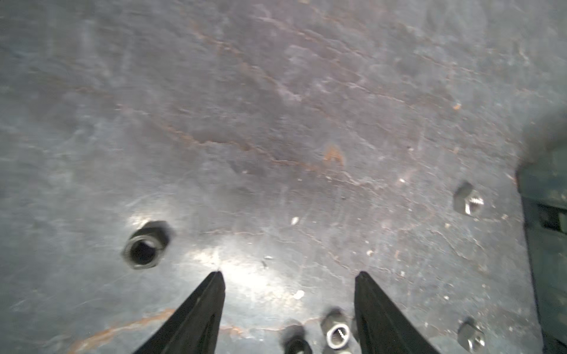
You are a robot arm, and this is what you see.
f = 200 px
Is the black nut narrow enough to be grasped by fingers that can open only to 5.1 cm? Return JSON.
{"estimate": true}

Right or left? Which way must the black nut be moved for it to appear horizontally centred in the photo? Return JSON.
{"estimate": "right"}

